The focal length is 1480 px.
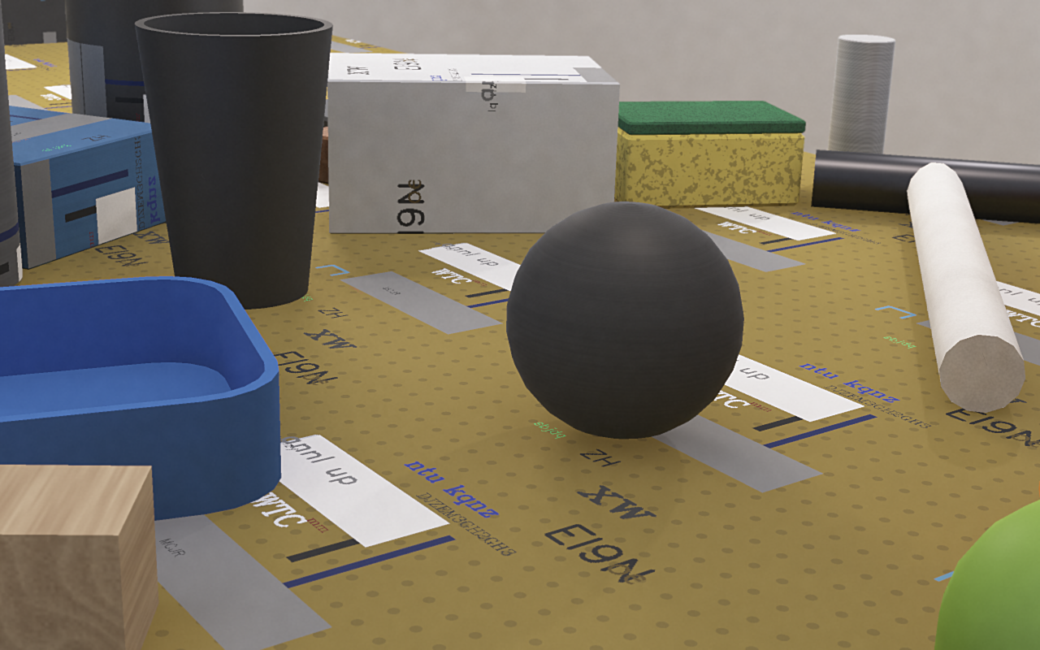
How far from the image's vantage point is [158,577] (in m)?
0.34

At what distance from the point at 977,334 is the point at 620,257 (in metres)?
0.12

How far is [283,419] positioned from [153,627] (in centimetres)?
11.9

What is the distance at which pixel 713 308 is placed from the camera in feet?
1.28

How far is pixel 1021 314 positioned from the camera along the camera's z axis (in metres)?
0.55

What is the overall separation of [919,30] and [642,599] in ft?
10.49

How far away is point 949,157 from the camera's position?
3.38 metres

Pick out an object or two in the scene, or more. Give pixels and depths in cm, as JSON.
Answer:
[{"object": "cup", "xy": [238, 145], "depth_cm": 49.9}, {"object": "box", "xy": [467, 142], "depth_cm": 62.0}]

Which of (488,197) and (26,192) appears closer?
(26,192)

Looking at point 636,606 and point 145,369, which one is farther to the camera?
point 145,369

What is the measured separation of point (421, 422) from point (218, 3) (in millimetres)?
315

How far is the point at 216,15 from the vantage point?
54.3cm

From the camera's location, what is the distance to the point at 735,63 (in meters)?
3.48

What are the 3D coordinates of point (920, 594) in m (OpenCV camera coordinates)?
(0.092, 0.062, 0.338)

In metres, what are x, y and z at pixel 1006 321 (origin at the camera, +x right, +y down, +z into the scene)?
(0.153, -0.001, 0.463)

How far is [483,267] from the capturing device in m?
0.58

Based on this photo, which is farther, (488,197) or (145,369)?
(488,197)

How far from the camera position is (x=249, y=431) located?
0.37m
